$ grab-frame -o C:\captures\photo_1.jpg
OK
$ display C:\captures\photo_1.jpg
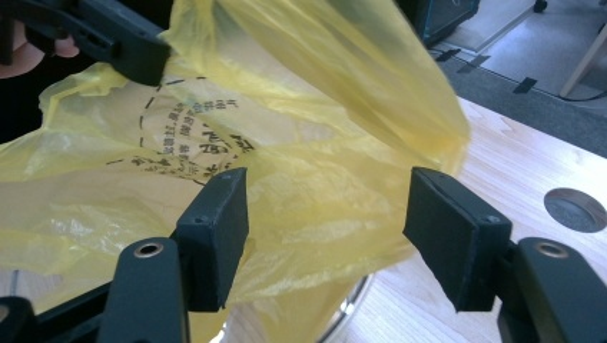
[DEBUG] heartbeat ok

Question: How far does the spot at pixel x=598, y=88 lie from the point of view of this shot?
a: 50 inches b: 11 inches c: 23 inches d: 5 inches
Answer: a

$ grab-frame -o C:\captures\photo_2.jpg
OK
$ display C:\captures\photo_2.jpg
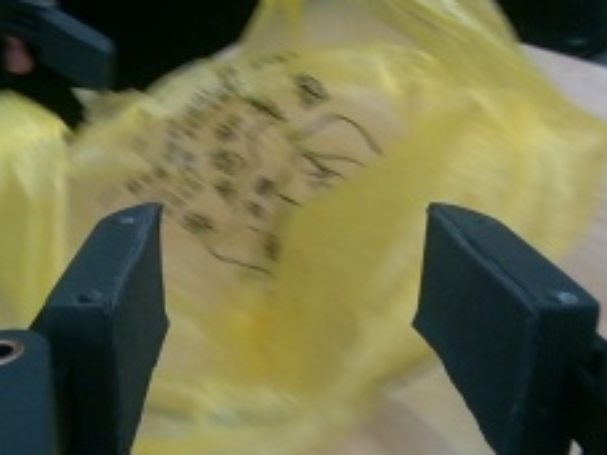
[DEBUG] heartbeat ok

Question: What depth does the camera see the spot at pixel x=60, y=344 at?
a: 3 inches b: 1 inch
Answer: a

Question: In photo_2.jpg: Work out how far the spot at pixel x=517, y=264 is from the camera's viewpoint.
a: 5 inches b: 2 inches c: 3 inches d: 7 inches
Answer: c

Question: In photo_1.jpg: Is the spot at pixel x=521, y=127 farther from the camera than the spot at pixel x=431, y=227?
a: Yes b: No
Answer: a

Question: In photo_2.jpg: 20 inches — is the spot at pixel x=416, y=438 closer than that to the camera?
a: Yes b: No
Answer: a

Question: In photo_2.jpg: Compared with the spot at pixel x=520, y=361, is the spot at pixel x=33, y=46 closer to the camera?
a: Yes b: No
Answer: b

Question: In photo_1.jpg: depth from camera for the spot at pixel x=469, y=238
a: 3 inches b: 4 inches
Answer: a

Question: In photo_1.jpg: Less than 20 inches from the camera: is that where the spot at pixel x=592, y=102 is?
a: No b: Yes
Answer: a

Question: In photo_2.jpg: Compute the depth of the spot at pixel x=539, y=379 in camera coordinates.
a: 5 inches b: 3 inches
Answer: b

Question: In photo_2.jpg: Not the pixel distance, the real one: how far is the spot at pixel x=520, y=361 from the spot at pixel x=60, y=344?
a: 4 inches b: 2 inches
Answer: b

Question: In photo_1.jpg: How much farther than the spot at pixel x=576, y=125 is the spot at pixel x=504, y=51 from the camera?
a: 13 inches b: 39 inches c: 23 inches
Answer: a

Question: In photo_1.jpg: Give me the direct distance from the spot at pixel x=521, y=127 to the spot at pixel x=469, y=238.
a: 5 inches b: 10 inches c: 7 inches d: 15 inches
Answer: d

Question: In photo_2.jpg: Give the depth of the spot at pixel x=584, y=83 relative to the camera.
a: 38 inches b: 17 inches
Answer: b

